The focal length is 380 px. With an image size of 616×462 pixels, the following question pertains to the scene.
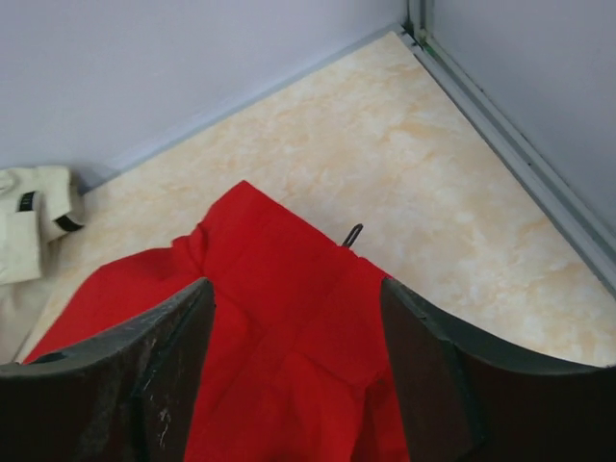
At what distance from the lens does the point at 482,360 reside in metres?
0.067

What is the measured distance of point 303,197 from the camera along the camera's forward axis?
17.84 inches

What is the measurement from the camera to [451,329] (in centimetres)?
9.1

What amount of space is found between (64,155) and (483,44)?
22.40 inches

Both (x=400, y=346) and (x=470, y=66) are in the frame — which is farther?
(x=470, y=66)

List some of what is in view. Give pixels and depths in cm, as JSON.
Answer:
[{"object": "red cloth", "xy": [279, 327], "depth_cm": 25.2}]

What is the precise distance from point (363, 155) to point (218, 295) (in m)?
0.266

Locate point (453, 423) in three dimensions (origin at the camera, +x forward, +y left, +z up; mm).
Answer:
(77, -30, -39)

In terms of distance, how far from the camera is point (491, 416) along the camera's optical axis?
6.3 cm

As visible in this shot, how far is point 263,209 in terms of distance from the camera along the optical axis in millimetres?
279

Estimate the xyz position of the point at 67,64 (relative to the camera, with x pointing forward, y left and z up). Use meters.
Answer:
(0.440, 0.283, 0.200)

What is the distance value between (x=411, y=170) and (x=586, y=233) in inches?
7.02

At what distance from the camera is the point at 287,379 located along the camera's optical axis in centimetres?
24.5

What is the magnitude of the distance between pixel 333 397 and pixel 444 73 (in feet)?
1.356

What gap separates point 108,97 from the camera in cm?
48.8

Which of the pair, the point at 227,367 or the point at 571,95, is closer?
the point at 227,367

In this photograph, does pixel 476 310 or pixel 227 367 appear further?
pixel 476 310

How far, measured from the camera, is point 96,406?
0.062 metres
